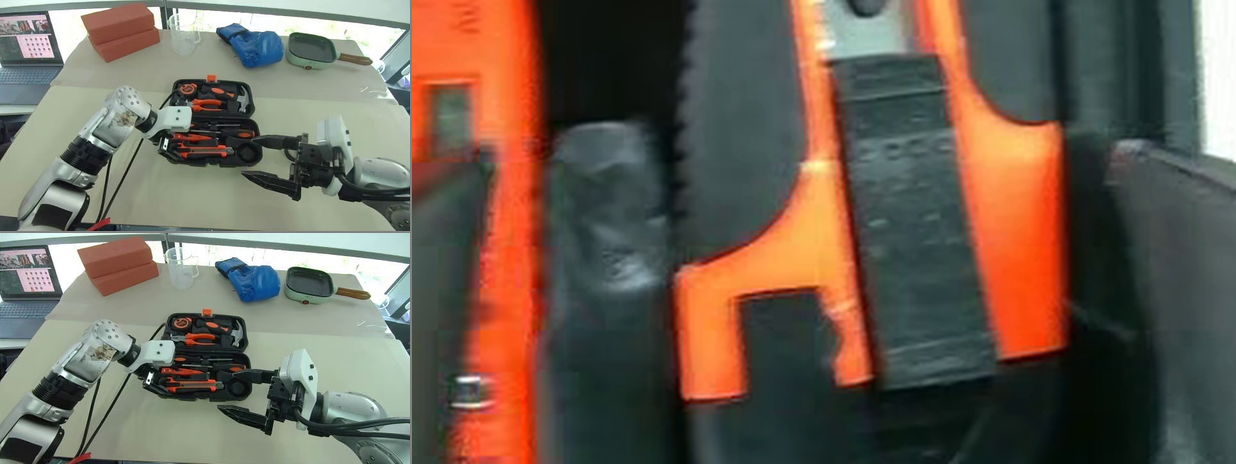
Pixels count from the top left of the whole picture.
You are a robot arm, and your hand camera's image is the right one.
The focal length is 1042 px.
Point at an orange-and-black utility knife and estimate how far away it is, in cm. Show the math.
Position in the image: (847, 19)
Opposite edges: (690, 47), (1052, 37)
Size in pixels = sqrt((1052 - 690)^2 + (47 - 37)^2) = 362 px
Real size ≈ 3.7 cm
Distance from the camera = focal length * real size / size in pixels = 1042 * 3.7 / 362 = 10.7 cm
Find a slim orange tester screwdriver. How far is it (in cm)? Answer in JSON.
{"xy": [434, 137], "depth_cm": 11.0}
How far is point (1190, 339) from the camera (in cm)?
9.0
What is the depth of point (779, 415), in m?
0.099
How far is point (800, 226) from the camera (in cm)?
10.1
